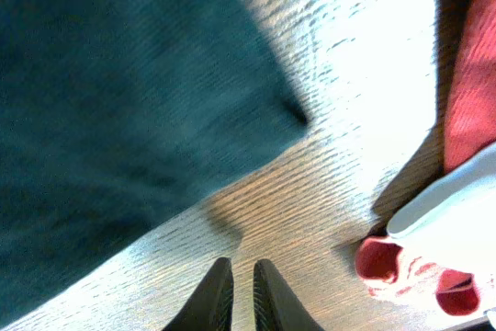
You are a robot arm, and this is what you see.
| wrist image vertical delta from the tool axis to the red cloth at <493, 109> (millimeters; count down as positive) | -54 |
| the red cloth at <493, 109> left-right relation to gripper | right |
